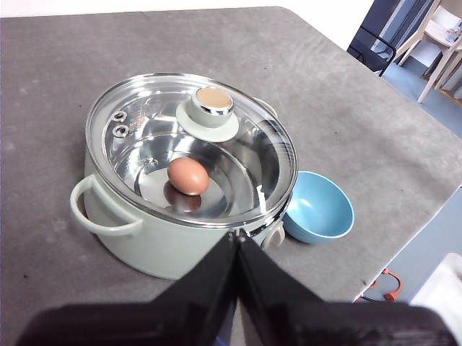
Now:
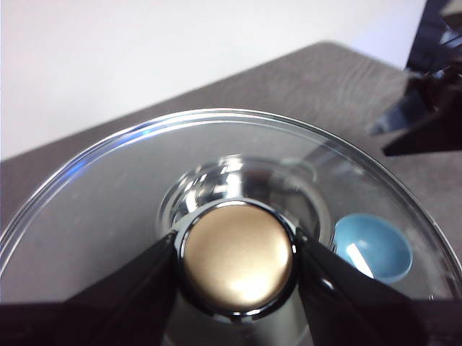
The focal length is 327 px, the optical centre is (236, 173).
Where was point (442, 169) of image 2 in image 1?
[375, 149]
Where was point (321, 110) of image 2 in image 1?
[274, 70]
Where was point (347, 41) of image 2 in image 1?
[302, 14]
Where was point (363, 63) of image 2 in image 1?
[316, 38]
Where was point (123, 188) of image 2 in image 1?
out of view
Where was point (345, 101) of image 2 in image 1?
[297, 68]
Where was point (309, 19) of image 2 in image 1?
out of view
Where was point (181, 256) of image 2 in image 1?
moved
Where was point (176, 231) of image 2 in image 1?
moved
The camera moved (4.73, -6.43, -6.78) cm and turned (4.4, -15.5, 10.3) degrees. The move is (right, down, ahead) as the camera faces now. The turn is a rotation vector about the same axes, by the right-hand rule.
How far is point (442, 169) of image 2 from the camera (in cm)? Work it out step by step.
In image 1: (375, 149)
Lens distortion: small
With the camera's turn undone = (375, 149) rotated by (-4.4, 15.5, -10.3) degrees = (489, 135)
Parallax in x = 489 - 442 = 47 px
Pixels from centre = 489 - 236 = 253 px
Depth = (focal length × move right - pixels from centre × move ahead) / parallax = (327 × 4.73 - 253 × (-6.78)) / 47 = (1546.71 - (-1715.34)) / 47 = 3262.05 / 47 = 69.4 cm
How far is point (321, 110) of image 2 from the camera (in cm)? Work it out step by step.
In image 1: (274, 70)
Lens distortion: small
With the camera's turn undone = (274, 70) rotated by (-4.4, 15.5, -10.3) degrees = (348, 78)
Parallax in y = 78 - 110 = -32 px
Pixels from centre = 78 - 173 = -95 px
Depth = (focal length × move down - pixels from centre × move ahead) / parallax = (327 × (-6.43) - (-95) × (-6.78)) / (-32) = (-2102.61 - 644.1) / (-32) = -2746.71 / (-32) = 85.8 cm
